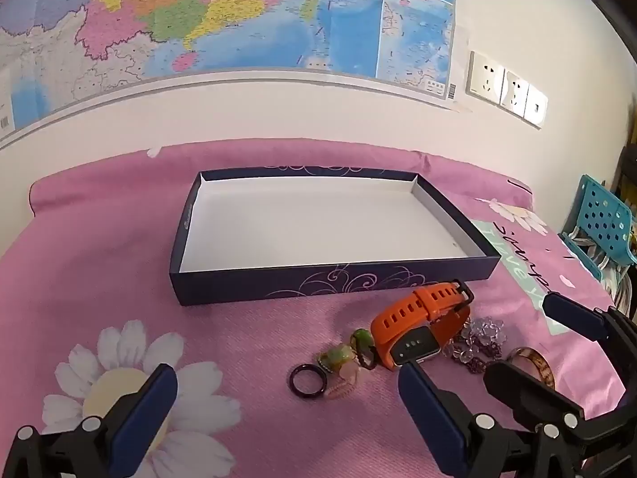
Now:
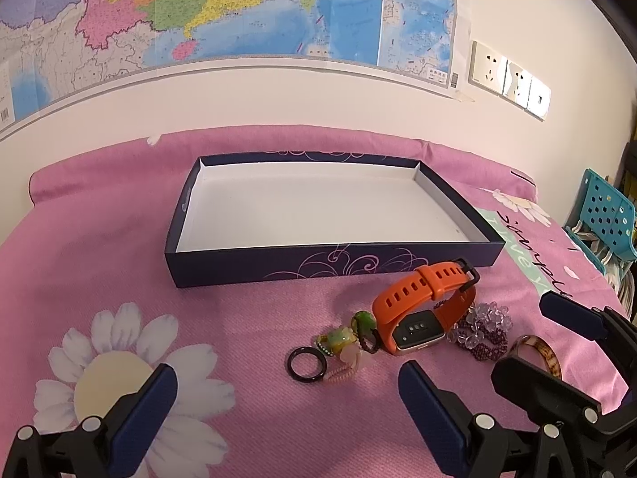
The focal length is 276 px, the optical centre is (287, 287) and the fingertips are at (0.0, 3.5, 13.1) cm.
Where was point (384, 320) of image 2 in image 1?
[381, 341]
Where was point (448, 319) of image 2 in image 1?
[444, 336]
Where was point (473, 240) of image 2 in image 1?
[470, 255]
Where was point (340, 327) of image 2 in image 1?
[340, 345]
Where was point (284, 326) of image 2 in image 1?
[287, 344]
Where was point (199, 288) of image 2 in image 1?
[203, 306]
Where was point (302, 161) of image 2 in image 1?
[302, 175]
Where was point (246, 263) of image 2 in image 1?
[248, 283]
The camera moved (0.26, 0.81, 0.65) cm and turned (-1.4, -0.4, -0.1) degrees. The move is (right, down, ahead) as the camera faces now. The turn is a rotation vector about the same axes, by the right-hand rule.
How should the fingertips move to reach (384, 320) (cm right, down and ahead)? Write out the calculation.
Match in image 1: (381, 341)
Lens distortion: too large to triangulate
Depth by eye ~ 13.2 cm
Right of the camera ~ 4.9 cm
Down from the camera ~ 1.7 cm
Offset = (right, down, depth) - fingertips = (4.9, 1.7, 13.2) - (0.0, 3.5, 13.1) = (4.9, -1.8, 0.1) cm
Between the fingers? maybe
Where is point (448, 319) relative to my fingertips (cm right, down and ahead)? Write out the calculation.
Match in image 1: (444, 336)
Lens distortion: too large to triangulate
Depth by eye ~ 16.3 cm
Right of the camera ~ 11.0 cm
Down from the camera ~ 2.2 cm
Offset = (right, down, depth) - fingertips = (11.0, 2.2, 16.3) - (0.0, 3.5, 13.1) = (11.0, -1.3, 3.2) cm
Between the fingers? no
